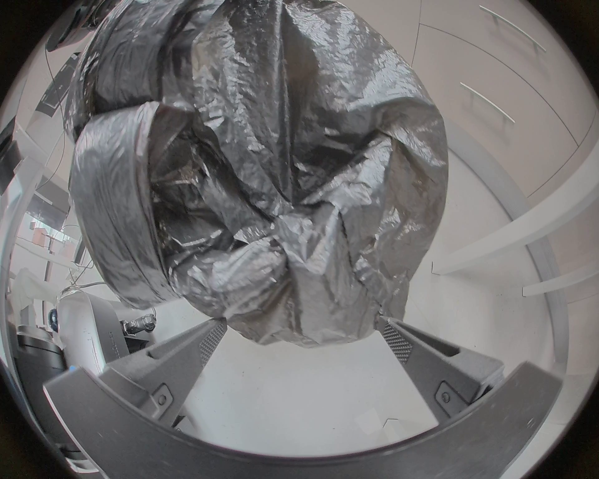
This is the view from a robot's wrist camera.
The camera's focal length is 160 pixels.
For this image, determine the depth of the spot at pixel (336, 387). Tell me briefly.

Estimated at 22.9cm.

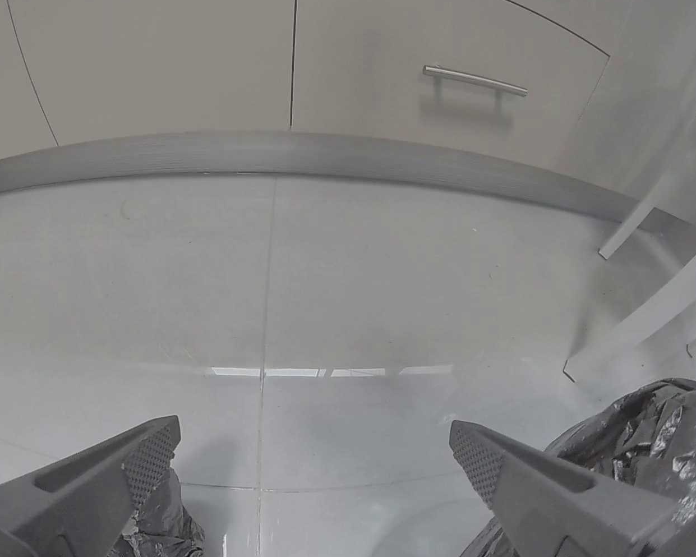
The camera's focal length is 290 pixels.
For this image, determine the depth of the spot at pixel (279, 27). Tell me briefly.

Estimated at 25.9cm.

